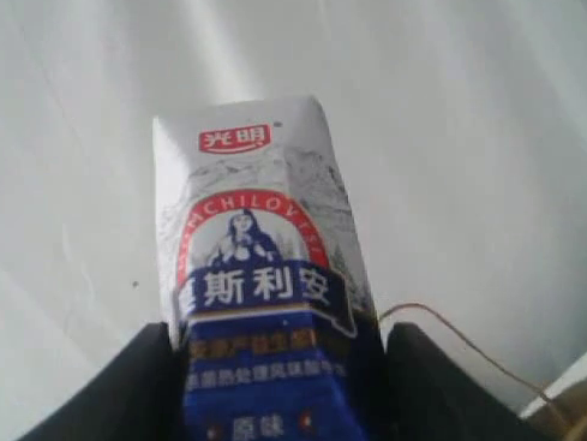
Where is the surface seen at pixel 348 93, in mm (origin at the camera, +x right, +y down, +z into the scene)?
(65, -151, 701)

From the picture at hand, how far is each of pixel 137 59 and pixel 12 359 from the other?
13.90 inches

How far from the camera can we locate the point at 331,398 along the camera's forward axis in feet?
0.284

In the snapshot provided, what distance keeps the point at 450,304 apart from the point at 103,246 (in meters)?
0.450

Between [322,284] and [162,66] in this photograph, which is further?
[162,66]

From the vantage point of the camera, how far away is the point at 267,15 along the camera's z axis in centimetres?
64.6

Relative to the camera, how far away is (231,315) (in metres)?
0.099

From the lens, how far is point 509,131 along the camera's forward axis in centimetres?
78.6

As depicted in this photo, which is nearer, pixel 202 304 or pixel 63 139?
pixel 202 304

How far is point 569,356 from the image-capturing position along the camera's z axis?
86.3 centimetres

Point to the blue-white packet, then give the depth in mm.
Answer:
(263, 270), 103 mm

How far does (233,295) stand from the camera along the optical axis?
10.1 cm

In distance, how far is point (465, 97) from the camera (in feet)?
2.480

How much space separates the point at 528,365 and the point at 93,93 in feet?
2.196

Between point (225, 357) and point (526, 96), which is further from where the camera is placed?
point (526, 96)

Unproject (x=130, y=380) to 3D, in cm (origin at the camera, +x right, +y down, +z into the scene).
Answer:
(-2.5, 2.4, 9.0)

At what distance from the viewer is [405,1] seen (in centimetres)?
70.5

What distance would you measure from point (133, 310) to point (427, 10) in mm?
497
